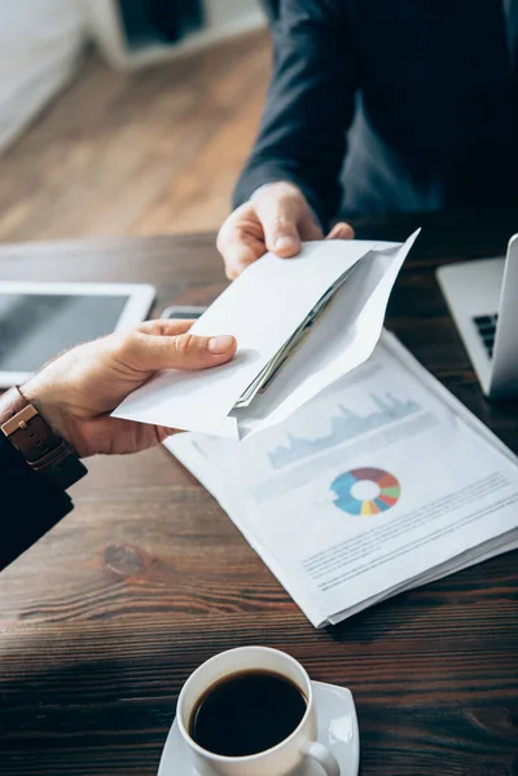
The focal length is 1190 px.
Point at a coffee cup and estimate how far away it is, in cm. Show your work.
Position in the image: (251, 715)
Edges: (180, 692), (337, 762)
Apparent span = √((337 − 180)² + (762 − 692)²) = 172 px
Actual span ≈ 10.0 cm
Distance from the camera = focal length × actual span ÷ apparent span = 1190 × 10.0 ÷ 172 = 69.2 cm
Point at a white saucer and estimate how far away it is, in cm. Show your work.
Position in the image: (329, 736)
Edges: (161, 759), (355, 723)
Apparent span = √((355 − 161)² + (759 − 723)²) = 197 px
Actual span ≈ 11.9 cm
Distance from the camera = focal length × actual span ÷ apparent span = 1190 × 11.9 ÷ 197 = 71.9 cm
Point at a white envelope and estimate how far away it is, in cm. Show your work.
Position in the image: (270, 330)
Edges: (153, 423), (417, 232)
Apparent span = √((417 − 153)² + (423 − 232)²) = 326 px
Actual span ≈ 23.4 cm
Distance from the camera = focal length × actual span ÷ apparent span = 1190 × 23.4 ÷ 326 = 85.4 cm
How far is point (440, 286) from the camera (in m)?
1.073
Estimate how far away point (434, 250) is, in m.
1.123
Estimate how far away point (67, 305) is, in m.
1.102
